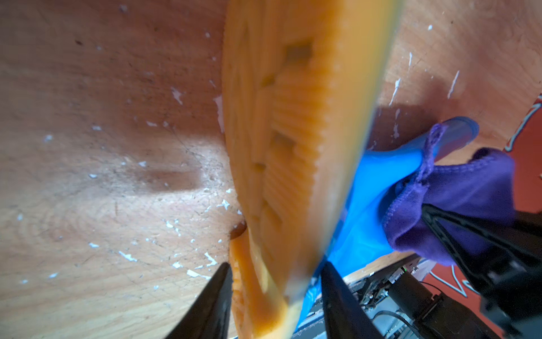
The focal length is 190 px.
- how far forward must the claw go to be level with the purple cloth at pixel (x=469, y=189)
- ~82 mm
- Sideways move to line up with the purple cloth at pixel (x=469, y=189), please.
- right: 179 mm
